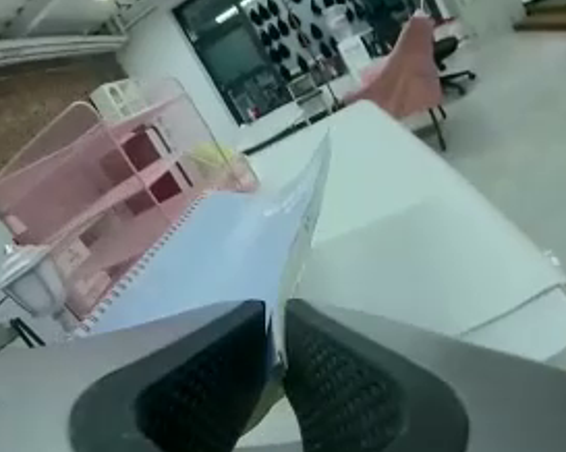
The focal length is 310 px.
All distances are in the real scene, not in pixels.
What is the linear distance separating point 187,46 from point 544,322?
488.1cm

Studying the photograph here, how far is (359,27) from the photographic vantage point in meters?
3.824

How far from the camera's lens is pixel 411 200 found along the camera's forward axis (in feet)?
1.126

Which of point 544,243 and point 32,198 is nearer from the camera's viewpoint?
point 32,198

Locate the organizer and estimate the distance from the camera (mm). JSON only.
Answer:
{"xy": [112, 177], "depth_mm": 333}

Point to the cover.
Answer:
(218, 233)

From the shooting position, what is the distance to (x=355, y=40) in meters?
3.387

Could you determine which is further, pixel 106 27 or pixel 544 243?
pixel 106 27

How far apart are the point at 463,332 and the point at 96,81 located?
480.2 centimetres

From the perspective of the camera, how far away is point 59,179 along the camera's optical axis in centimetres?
35.1

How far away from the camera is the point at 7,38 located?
2.278 m

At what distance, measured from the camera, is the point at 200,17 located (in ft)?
12.706

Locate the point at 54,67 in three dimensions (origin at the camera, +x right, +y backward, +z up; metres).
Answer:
(-2.866, -2.983, 1.822)

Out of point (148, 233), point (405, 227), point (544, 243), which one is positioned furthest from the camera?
point (544, 243)

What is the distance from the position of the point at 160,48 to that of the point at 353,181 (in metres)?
4.769

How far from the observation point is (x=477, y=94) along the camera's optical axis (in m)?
2.259

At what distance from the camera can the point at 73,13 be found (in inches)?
110.00

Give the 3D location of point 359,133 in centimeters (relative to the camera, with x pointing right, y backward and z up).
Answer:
(15.9, -60.8, 18.4)

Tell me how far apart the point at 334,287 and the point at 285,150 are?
56.0cm
